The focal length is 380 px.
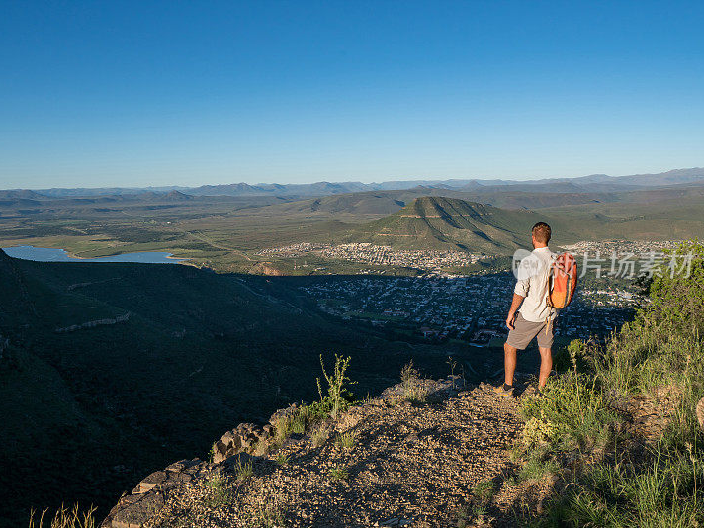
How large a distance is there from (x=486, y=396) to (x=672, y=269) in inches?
229

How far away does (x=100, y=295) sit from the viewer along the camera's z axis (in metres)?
46.2

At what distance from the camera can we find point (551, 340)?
6.38 metres

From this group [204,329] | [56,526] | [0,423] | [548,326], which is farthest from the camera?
[204,329]

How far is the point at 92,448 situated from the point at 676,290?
23499 millimetres

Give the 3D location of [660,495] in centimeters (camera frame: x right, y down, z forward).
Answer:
(245, 185, 316)

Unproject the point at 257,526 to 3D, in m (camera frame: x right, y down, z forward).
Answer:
(-1.03, 2.85, 4.11)

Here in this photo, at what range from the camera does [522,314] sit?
649 cm

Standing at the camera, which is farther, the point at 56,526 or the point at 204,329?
the point at 204,329

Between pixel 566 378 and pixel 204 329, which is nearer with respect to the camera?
pixel 566 378

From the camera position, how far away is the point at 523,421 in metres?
5.68

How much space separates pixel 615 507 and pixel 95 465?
20.9m

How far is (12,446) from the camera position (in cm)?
1656

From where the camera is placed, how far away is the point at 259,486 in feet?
15.9

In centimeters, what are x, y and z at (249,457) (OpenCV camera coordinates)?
(-161, 304, 594)

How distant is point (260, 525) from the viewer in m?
4.11

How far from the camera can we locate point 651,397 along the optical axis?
5.20 meters

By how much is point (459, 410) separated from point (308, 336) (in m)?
42.2

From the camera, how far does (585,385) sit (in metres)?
5.79

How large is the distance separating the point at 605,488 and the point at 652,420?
67.3 inches

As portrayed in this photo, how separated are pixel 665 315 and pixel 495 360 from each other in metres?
38.6

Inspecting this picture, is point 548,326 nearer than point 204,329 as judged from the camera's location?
Yes

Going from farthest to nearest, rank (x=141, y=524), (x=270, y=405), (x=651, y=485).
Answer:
(x=270, y=405)
(x=141, y=524)
(x=651, y=485)
